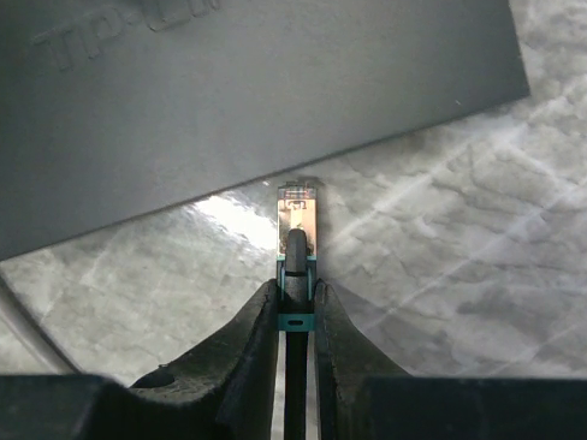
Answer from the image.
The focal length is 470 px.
How far from the camera would you say the plug at pixel (301, 219) is, in centimetres? -> It's 14.3 centimetres away.
What is the true 3D distance from the plug at pixel (301, 219) to the black switch at pixel (221, 71), in centimetres? -> Roughly 4.7 centimetres in a straight line.
how far the point at (567, 368) from the point at (384, 254)
Answer in centimetres. -> The distance is about 6.6 centimetres.
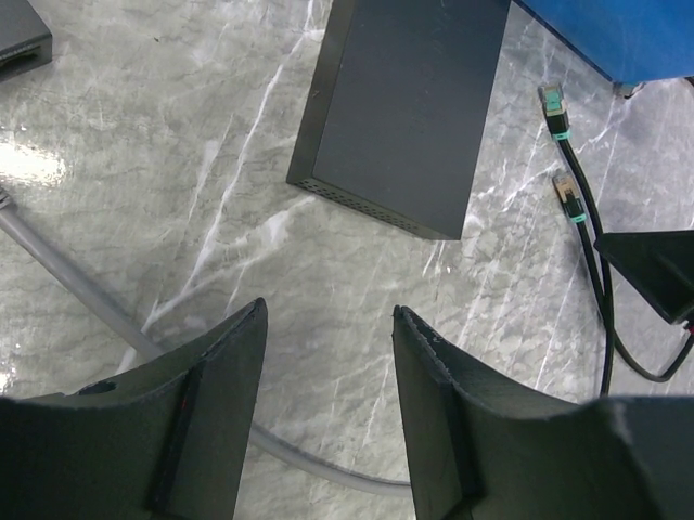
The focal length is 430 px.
How far from the camera would you say the switch at pixel (402, 119) is, in centimetres? -> It's 20.6 centimetres away.
What is the true 3D distance from the point at (20, 168) to the point at (352, 174), in centimetres? -> Roughly 12.4 centimetres in a straight line.
how far the switch at pixel (402, 119) from the point at (618, 64)
Answer in centimetres. -> The distance is about 25.4 centimetres.
